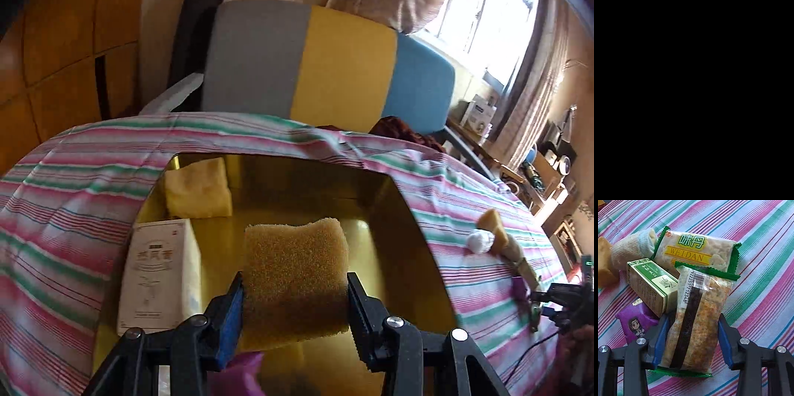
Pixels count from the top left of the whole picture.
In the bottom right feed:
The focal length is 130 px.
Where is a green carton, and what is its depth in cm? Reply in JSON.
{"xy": [653, 282], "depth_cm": 11.3}
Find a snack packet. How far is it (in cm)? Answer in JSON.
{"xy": [697, 316], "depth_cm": 9.8}
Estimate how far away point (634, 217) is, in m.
0.250
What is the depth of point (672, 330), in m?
0.096
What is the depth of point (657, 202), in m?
0.246
